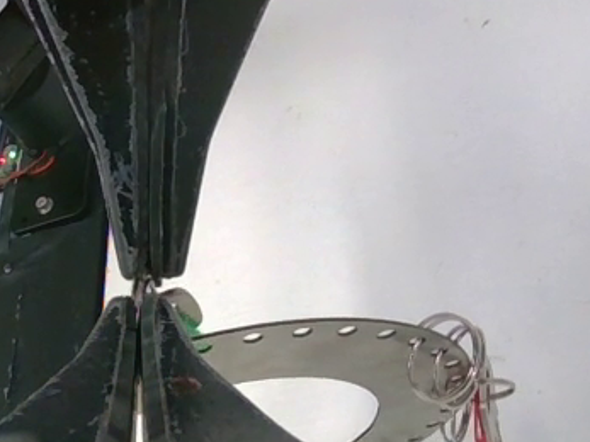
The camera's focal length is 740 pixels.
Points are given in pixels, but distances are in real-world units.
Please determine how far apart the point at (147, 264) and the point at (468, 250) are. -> 29.3 cm
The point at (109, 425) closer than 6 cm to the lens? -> no
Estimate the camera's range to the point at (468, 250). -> 42.0 cm
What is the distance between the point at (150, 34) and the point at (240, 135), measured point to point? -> 40.4 cm
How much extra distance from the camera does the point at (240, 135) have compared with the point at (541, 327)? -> 13.9 cm
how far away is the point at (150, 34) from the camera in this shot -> 12.1 cm
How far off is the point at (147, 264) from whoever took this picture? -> 15.3 cm
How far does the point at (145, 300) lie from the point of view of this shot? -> 13.7 cm
